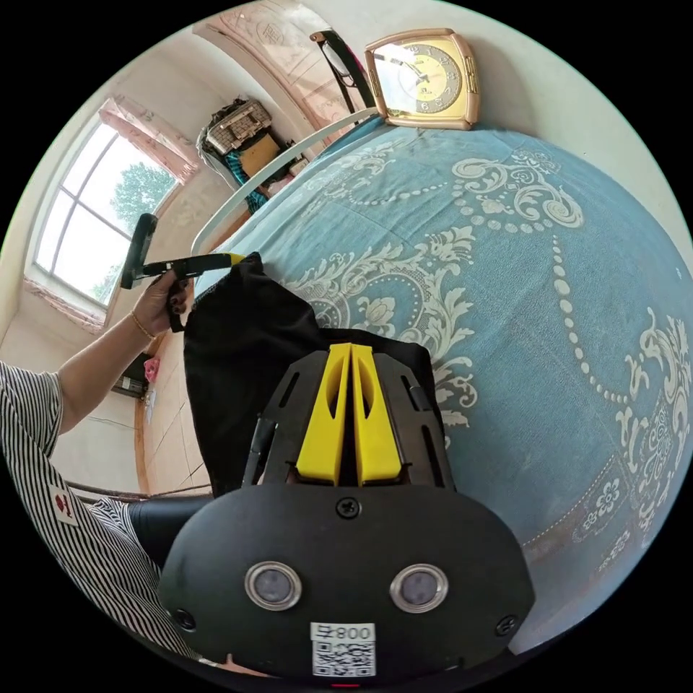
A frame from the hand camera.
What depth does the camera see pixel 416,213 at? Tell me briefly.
Pixel 416,213 sits 20.9 centimeters from the camera.
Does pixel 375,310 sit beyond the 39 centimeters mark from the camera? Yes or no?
No
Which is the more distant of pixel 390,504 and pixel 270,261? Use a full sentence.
Comparing how far pixel 390,504 and pixel 270,261 are from the camera, the farther is pixel 270,261.
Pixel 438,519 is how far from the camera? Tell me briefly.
The scene depth at pixel 438,519 is 4.0 centimeters.
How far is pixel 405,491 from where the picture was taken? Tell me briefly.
The z-distance from the camera to pixel 405,491 is 4.8 centimeters.
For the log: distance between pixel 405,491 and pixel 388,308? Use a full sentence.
In the real scene, pixel 405,491 and pixel 388,308 are separated by 16.2 centimeters, point to point.
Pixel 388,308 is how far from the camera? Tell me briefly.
Measured from the camera, pixel 388,308 is 18.6 centimeters away.
